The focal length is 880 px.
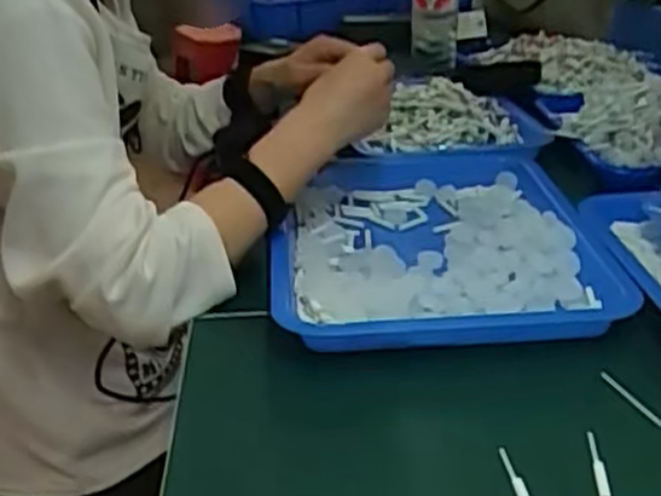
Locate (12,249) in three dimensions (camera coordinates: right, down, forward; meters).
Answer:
(-0.226, 0.001, 0.637)

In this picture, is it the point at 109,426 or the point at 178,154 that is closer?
the point at 109,426

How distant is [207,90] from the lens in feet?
3.13

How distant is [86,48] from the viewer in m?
0.63

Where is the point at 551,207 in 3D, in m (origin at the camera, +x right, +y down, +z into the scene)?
(0.201, -0.037, 0.790)

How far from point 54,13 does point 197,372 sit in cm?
26.8

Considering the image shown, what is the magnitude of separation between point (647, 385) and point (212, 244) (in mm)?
322

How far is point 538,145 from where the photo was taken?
0.94m

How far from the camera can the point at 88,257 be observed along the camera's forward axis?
0.62m

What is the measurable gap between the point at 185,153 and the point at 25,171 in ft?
1.34

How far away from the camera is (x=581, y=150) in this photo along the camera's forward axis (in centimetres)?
87.0

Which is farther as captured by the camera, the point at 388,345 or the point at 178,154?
the point at 178,154

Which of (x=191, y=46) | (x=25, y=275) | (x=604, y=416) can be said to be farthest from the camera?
(x=191, y=46)

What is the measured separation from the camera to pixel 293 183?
847mm

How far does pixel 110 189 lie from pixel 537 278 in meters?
0.33

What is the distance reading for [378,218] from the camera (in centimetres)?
80.8

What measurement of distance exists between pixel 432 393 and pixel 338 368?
68 millimetres

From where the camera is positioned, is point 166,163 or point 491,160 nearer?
point 491,160

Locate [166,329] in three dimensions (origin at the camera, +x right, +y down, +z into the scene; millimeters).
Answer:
(-120, 60, 651)

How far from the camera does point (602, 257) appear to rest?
696mm

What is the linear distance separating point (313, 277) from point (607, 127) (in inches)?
15.88

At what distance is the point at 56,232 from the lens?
0.62 m

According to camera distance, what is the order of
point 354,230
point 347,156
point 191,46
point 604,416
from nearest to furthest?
point 604,416, point 354,230, point 347,156, point 191,46
